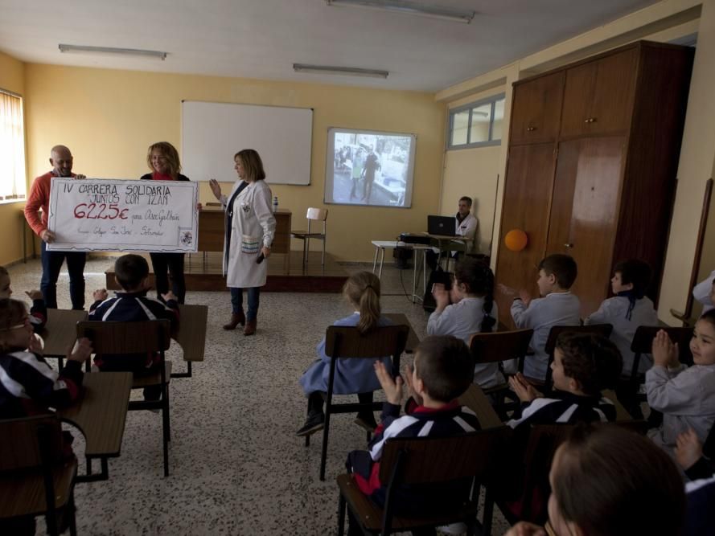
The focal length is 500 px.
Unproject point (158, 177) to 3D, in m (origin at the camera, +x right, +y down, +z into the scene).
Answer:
(-1.40, -0.63, 3.46)

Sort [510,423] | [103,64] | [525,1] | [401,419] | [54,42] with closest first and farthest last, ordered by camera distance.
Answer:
1. [401,419]
2. [510,423]
3. [525,1]
4. [54,42]
5. [103,64]

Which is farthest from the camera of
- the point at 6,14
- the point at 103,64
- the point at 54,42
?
the point at 103,64

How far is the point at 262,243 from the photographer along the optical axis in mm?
3988

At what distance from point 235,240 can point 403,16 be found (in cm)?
246

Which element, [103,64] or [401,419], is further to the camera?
[103,64]

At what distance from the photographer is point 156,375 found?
87.4 inches

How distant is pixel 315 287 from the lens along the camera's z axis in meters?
5.98

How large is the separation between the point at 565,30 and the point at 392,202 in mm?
4181

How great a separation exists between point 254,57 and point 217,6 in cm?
196

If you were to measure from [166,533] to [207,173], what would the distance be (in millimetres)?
6585

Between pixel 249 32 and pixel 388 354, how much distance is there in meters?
4.21

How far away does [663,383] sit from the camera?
1844 mm

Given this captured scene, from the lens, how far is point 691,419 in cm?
177

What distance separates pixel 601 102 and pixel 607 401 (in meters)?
2.67

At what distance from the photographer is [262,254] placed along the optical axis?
3885 mm

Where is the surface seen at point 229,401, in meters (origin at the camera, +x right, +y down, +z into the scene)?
(-0.77, 0.80, 2.96)

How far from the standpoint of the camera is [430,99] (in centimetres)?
819

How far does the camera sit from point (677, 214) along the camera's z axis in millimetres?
3429

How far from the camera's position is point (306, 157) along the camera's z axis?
313 inches

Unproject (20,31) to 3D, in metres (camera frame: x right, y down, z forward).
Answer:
(-3.68, -2.58, 5.34)

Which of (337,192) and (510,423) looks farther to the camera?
(337,192)
